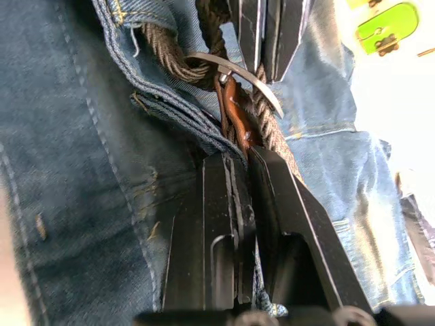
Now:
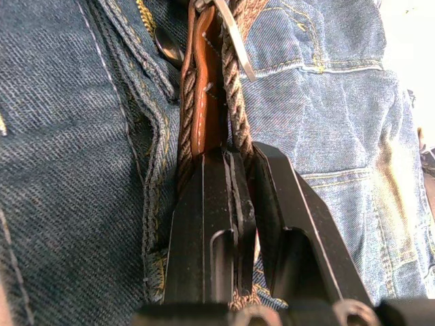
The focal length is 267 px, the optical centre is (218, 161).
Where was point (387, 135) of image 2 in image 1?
[364, 188]
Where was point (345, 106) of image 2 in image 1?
[322, 165]
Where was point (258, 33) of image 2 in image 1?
hidden
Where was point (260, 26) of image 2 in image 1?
hidden
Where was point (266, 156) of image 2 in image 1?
on the gripper
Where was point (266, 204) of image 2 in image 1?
on the gripper
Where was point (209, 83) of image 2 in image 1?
moved
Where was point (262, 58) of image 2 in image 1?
hidden
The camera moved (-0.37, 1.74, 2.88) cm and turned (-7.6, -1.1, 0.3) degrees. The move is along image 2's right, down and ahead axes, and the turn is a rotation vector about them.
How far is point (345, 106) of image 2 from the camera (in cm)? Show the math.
Match in image 1: (322, 165)
Lens distortion: small
Without the rotation = (322, 165) rotated by (7.6, 1.1, -0.3) degrees = (329, 129)
Shift in y = 129 - 106 = 23 px
Pixels from centre = 129 - 161 = -32 px
Depth = (focal length · move down - pixels from centre · move ahead) / shift = (267 · 1.74 - (-32) · 2.88) / 23 = (464.58 - (-92.16)) / 23 = 556.74 / 23 = 24.2 cm
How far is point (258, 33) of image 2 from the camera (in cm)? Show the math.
Match in image 1: hidden, so can't triangulate
Depth by eye ≈ 14.7 cm
